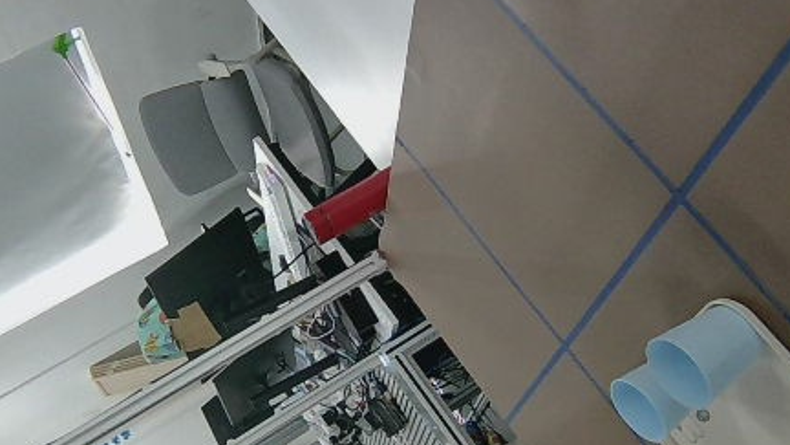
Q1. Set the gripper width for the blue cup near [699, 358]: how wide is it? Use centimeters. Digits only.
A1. 6.8

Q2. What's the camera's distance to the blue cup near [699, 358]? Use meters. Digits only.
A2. 0.746

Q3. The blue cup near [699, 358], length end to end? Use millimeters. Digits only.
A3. 97

